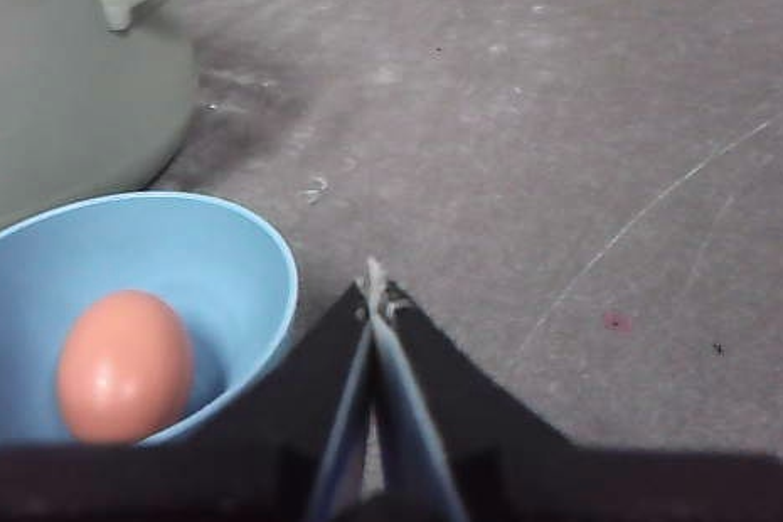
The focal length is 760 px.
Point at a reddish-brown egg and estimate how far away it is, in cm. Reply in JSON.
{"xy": [123, 366], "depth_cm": 24.0}
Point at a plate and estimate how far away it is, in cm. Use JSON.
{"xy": [219, 258], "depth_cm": 28.5}
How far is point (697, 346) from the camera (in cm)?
28.9
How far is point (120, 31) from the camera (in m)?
0.32
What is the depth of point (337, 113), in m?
0.46
